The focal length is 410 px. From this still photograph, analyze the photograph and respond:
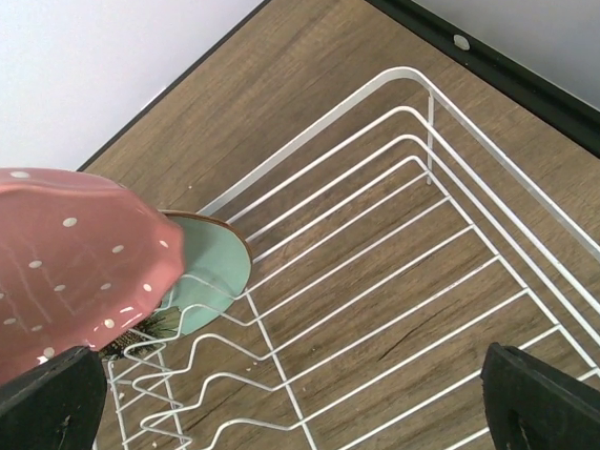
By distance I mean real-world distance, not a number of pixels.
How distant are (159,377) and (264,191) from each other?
218 millimetres

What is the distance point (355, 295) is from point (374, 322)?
2.8cm

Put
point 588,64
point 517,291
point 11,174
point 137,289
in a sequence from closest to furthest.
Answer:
point 11,174
point 137,289
point 517,291
point 588,64

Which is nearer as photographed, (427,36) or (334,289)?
(334,289)

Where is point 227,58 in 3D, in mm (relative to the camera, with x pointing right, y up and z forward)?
(-98, 224, 547)

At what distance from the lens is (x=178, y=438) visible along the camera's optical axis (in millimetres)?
375

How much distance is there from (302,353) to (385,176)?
0.180m

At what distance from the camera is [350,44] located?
0.468 m

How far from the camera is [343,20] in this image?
0.486 meters

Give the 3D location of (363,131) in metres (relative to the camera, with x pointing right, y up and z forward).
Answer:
(0.058, 0.086, 0.381)

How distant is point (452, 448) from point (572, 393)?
0.263m

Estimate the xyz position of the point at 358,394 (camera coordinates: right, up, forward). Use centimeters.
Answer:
(4.7, -13.6, 32.9)

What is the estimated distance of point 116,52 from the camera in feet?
1.739

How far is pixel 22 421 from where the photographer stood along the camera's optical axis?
66 mm

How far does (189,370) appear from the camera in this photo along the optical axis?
0.396m

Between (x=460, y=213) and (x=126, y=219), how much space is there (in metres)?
0.267

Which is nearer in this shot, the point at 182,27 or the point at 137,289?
the point at 137,289

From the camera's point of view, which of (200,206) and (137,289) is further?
(200,206)

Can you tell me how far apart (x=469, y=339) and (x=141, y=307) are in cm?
24.0

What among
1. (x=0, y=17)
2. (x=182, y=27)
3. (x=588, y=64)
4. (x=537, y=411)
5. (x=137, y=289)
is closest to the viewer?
(x=537, y=411)

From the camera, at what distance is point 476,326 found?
0.315 m

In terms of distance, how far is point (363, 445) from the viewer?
0.315 meters

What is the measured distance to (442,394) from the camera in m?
0.307
